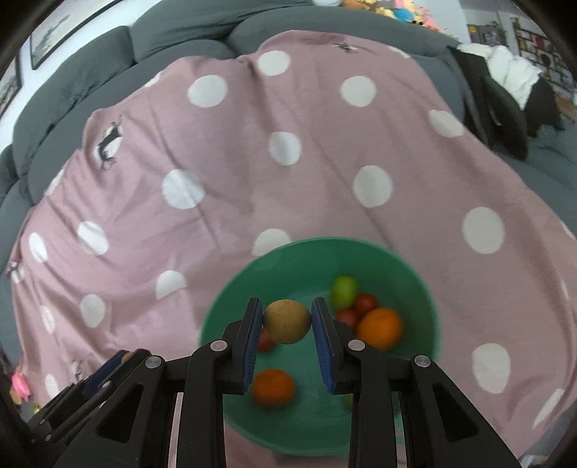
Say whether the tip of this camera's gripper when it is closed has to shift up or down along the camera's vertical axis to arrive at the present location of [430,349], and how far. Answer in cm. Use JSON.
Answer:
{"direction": "down", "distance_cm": 4.0}

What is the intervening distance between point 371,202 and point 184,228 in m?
0.308

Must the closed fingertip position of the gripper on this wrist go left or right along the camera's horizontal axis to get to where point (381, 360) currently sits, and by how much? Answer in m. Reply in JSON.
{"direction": "right", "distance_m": 0.033}

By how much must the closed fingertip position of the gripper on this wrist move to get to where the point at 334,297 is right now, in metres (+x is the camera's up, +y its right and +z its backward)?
(-0.020, 0.050, -0.106)

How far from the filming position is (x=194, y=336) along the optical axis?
0.806 ft

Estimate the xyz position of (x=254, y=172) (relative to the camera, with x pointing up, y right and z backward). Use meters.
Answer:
(0.128, -0.057, -0.370)

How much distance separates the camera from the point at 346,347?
0.078 m

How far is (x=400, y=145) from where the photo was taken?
29.6 cm

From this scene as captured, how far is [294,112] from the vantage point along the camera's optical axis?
358mm

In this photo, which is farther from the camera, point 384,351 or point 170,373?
point 384,351

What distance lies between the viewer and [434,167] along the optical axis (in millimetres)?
270

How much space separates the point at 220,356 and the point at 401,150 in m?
0.361

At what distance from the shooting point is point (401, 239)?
29.1cm

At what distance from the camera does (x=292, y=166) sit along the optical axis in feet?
1.272

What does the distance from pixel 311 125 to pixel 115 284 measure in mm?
475

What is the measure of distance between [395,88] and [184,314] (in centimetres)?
52.6

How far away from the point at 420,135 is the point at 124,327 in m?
0.590

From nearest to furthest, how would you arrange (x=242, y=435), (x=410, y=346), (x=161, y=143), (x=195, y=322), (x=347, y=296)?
(x=242, y=435) < (x=410, y=346) < (x=347, y=296) < (x=195, y=322) < (x=161, y=143)

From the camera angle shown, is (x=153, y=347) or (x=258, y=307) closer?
(x=258, y=307)

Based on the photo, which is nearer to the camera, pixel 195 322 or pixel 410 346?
pixel 410 346

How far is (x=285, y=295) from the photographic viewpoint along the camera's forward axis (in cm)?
26.5

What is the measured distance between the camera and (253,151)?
0.355 meters

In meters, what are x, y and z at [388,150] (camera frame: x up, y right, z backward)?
(0.155, 0.162, -0.307)

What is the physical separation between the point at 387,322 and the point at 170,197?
0.344 metres

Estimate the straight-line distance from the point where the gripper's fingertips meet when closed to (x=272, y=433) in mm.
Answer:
117

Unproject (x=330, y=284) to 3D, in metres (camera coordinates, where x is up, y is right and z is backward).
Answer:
(-0.045, 0.051, -0.259)

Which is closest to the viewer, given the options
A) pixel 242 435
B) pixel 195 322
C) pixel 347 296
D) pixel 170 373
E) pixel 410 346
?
pixel 170 373
